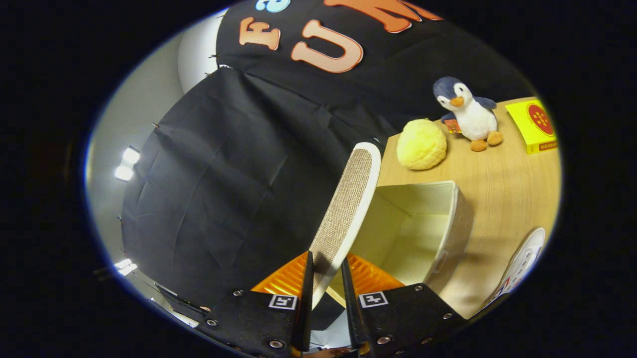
Nearer to camera: the box at <450, 219>, or the round yellow plush at <422, 144>?
Answer: the box
Nearer to camera: point <379, 222>, or point <300, 166>?
Answer: point <379, 222>
Nearer to camera: point <361, 249>, or point <270, 134>?
Answer: point <361, 249>
Nearer to camera: point <215, 256>, or point <297, 134>?
Answer: point <215, 256>
Estimate how far from the lens point <275, 244> is.
Answer: 0.763 m
Now find how far the box at <450, 219> is from point <275, 244>.
Answer: 0.787 m
What distance separates the round yellow plush at <422, 144> from point <300, 166>?
Answer: 0.617 m
